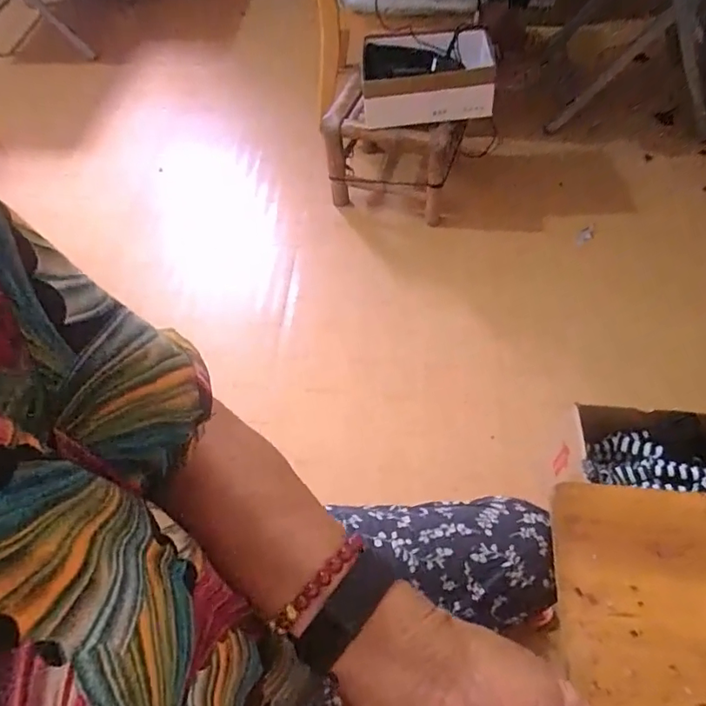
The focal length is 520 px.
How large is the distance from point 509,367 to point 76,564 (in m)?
0.970

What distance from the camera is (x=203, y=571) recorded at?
9.76 inches

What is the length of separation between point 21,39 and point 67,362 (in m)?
2.140

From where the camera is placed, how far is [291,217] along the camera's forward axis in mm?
1374

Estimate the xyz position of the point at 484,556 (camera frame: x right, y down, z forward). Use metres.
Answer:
(0.118, 0.183, 0.468)

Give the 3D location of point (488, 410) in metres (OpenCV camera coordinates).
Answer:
(0.267, 0.114, 1.030)

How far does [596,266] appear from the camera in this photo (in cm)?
114.5

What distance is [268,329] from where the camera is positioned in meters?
1.164

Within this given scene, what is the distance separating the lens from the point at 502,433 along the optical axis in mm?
1012

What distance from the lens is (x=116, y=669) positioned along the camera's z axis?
0.599 feet

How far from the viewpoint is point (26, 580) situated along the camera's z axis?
15.7 centimetres

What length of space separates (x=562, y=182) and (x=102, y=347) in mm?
1344

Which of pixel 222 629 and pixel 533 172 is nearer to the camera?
pixel 222 629

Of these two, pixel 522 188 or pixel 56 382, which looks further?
pixel 522 188

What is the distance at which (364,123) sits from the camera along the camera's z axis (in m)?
1.164

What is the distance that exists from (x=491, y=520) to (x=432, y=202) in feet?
3.170

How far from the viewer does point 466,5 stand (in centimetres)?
112.4

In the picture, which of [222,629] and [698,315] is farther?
[698,315]

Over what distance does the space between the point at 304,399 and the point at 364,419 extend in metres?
0.136

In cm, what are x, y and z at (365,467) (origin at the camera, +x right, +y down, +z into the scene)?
(2.5, 23.0, 104.5)

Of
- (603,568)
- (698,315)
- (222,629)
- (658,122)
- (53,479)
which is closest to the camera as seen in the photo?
(53,479)

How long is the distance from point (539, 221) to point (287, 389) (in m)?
0.777

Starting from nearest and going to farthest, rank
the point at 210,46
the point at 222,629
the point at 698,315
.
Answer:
the point at 222,629 → the point at 698,315 → the point at 210,46
